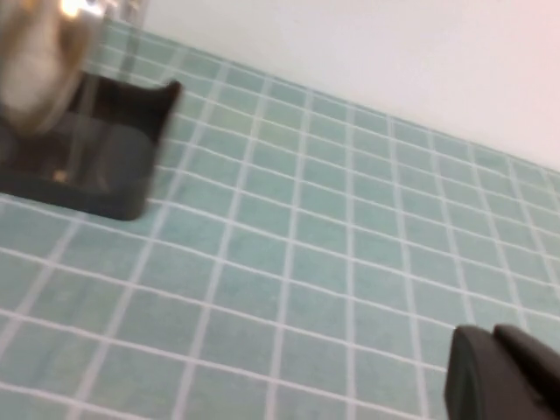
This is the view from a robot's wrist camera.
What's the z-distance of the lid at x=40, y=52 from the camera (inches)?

Estimated at 14.5 inches.

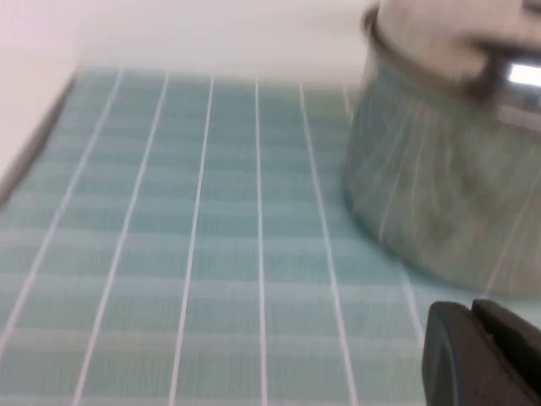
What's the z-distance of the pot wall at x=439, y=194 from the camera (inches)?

Estimated at 13.0 inches.

